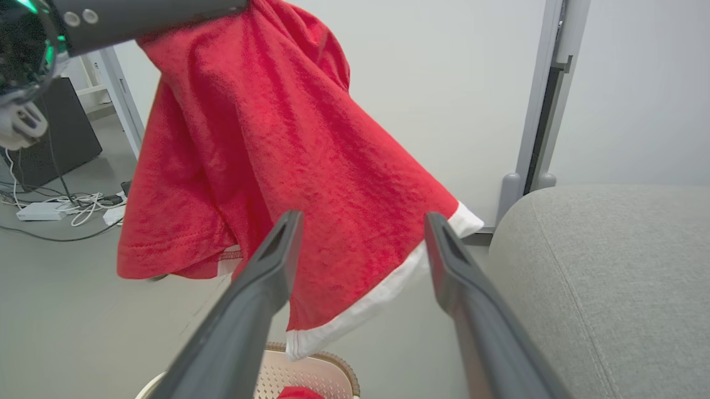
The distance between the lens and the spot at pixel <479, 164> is twenty-eight inches.
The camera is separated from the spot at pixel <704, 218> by thirteen inches.
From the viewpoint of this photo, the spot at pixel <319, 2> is twenty-four inches away.
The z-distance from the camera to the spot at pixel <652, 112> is twenty-three inches.
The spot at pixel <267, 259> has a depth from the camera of three inches.
